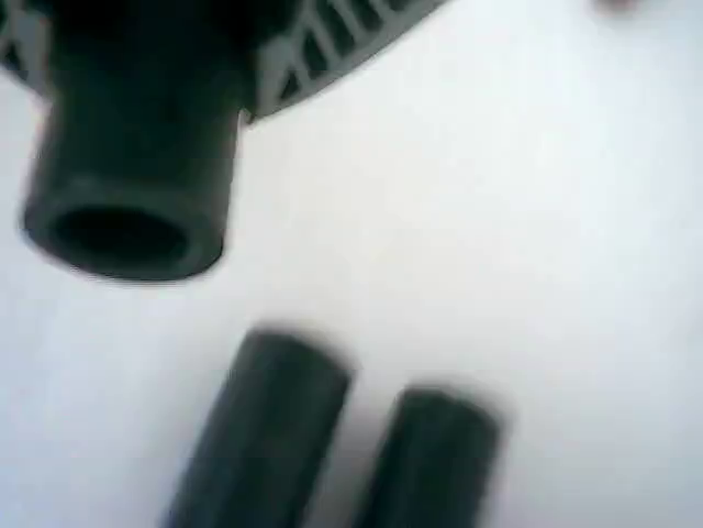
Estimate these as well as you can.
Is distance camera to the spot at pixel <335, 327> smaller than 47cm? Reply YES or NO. YES
